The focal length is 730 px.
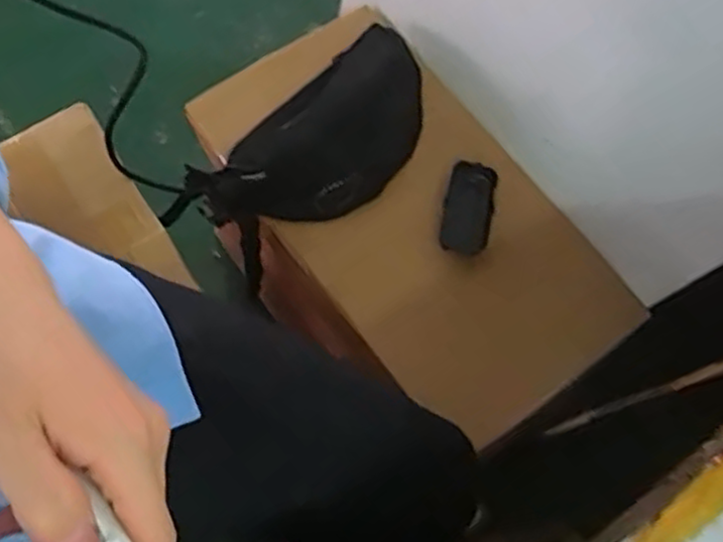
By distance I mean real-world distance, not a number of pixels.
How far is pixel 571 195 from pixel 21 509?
679mm

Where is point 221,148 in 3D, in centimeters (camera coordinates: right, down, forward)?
(-16.5, -14.5, 84.0)

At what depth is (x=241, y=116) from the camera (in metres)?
0.862

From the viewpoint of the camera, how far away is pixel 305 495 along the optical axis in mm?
969

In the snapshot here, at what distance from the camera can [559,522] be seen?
0.889 metres

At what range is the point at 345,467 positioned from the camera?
98.0 cm

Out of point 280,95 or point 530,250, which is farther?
point 280,95

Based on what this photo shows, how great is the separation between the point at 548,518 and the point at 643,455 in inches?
5.14

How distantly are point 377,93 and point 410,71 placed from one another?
0.048 meters

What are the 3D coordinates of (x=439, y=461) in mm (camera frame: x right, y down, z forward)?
(94, 238, 952)

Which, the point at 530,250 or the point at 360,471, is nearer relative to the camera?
the point at 530,250

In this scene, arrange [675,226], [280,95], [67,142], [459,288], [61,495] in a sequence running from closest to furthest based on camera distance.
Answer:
1. [61,495]
2. [67,142]
3. [675,226]
4. [459,288]
5. [280,95]

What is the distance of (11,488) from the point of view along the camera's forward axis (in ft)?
0.785

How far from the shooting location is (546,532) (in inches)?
35.12

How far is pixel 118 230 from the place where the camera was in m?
0.589

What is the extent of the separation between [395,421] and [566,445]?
0.209m

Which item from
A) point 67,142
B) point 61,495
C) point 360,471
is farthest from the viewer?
point 360,471

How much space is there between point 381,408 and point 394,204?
30.3 centimetres

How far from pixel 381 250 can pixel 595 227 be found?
0.224m

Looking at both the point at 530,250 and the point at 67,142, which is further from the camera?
the point at 530,250

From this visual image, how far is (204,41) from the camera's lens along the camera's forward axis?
1.272 meters

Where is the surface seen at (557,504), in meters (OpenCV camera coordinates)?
(0.221, 0.266, 0.894)

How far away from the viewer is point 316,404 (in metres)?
1.010
